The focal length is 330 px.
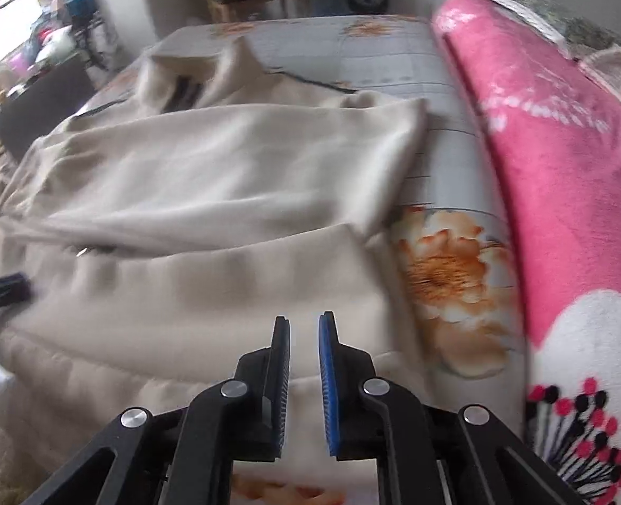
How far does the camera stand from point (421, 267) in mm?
194

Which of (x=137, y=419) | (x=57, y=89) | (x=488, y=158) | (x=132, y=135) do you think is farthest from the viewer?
(x=57, y=89)

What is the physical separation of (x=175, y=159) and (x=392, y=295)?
8.83 inches

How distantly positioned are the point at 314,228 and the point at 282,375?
13.4 cm

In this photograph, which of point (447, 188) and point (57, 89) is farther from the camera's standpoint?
point (57, 89)

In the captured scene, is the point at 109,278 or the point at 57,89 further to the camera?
the point at 57,89

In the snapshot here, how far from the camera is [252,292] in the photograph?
0.607 feet

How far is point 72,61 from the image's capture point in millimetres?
1007

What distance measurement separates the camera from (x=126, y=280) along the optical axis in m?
0.209

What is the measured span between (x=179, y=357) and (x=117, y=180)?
200mm

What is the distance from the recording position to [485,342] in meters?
0.156

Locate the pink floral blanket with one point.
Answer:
(596, 241)

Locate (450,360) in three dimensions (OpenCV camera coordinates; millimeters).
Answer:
(74, 57, 155)

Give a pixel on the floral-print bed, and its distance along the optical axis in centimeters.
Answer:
(411, 59), 36.9 centimeters

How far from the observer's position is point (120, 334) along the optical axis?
0.179 metres

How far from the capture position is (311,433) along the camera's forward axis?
0.430ft

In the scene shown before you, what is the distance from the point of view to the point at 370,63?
14.93 inches

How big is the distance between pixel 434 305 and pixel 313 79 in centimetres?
31.8

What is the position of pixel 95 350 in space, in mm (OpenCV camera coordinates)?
(-141, 65, 175)
